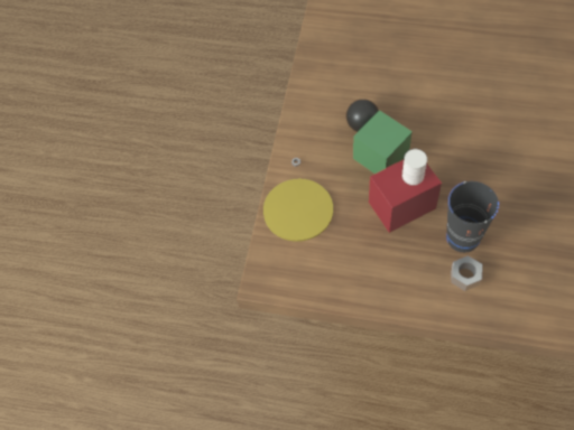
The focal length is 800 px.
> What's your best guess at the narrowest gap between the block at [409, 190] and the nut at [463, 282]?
Approximately 7.5 centimeters.
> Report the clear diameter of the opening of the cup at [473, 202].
Approximately 5.2 centimeters.
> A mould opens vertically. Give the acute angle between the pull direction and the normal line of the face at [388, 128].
Approximately 0°.
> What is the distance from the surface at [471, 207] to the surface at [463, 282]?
Approximately 8.9 centimeters.
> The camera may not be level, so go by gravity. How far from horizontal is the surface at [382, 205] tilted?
Approximately 89°.
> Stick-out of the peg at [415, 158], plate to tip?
Approximately 3.6 centimeters.
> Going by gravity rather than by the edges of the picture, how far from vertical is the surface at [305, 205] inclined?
Approximately 90°.
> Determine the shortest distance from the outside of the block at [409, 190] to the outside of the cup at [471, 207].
Approximately 2.4 centimeters.
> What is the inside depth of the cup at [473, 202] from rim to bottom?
Approximately 8.2 centimeters.
